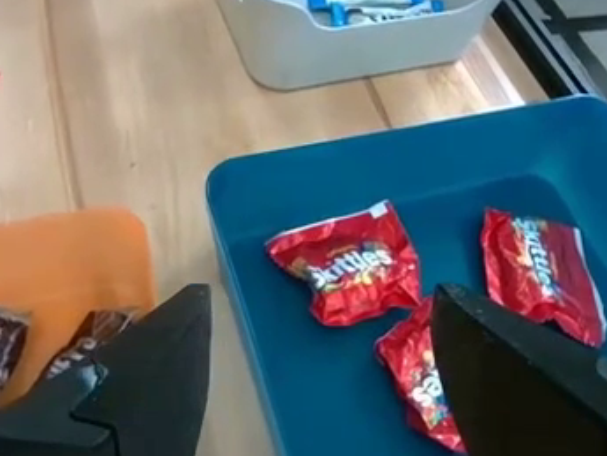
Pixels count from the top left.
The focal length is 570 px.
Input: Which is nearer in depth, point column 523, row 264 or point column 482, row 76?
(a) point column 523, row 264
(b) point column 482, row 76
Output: a
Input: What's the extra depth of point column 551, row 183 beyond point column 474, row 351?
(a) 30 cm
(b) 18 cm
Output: a
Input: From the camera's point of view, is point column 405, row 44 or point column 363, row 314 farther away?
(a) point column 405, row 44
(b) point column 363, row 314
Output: a
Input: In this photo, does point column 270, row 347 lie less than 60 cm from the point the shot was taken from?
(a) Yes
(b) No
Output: a
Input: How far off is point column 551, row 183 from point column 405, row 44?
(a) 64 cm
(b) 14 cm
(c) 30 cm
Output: b
